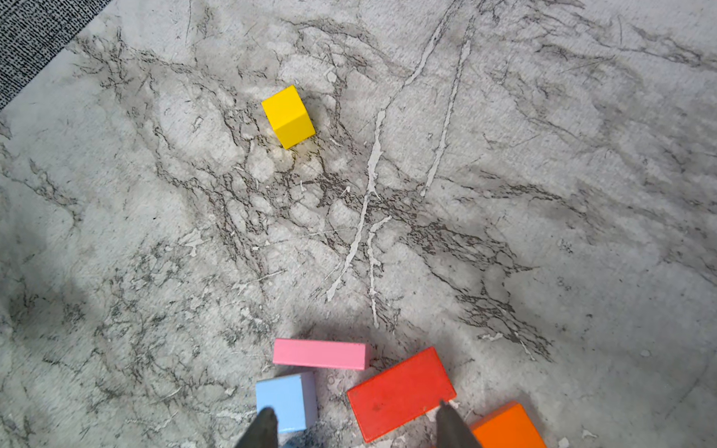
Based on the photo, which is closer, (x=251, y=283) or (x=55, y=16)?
(x=251, y=283)

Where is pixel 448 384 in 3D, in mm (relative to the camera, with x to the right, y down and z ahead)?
(54, 89, 198)

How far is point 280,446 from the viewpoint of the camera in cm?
22.5

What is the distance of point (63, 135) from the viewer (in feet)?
1.135

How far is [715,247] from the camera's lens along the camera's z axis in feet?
0.760

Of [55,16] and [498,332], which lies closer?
[498,332]

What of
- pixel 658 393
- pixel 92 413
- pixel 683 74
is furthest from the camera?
pixel 683 74

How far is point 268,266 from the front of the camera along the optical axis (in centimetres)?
27.0

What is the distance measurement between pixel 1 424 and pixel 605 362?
1.460 feet

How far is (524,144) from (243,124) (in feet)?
0.813

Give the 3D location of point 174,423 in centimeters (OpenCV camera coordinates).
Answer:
(-13.3, 13.5, 23.9)

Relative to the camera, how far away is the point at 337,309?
9.89 inches

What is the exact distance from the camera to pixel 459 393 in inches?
8.74

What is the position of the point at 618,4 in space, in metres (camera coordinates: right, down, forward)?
(0.231, -0.181, 0.307)

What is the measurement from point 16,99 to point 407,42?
16.78 inches

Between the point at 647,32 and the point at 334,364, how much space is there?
36.1 cm

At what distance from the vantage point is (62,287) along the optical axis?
11.36 inches

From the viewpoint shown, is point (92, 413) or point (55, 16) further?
point (55, 16)

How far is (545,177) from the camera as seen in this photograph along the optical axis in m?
0.264

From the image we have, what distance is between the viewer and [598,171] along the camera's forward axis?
10.23 inches

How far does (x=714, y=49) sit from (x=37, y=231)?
0.604 metres

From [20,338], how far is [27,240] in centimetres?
8.4

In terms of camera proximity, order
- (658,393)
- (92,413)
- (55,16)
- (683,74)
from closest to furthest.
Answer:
1. (658,393)
2. (92,413)
3. (683,74)
4. (55,16)
